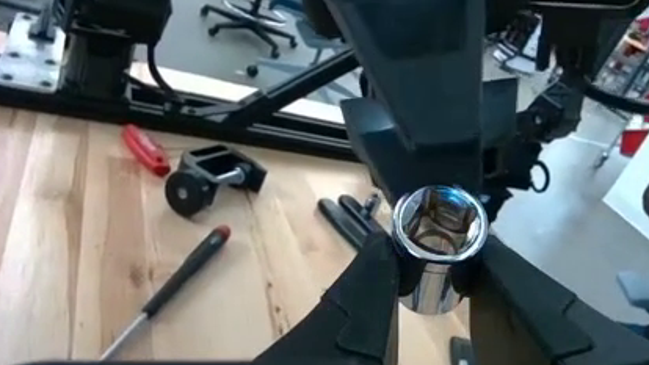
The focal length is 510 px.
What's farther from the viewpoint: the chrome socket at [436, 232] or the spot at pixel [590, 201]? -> spot at pixel [590, 201]
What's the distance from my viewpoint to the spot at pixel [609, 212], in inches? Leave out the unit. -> 130.5
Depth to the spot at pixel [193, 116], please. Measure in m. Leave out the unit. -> 0.573
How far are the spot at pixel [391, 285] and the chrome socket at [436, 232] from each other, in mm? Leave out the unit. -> 23
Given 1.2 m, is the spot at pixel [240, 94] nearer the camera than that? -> Yes
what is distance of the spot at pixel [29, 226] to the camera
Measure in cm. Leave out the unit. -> 39.4
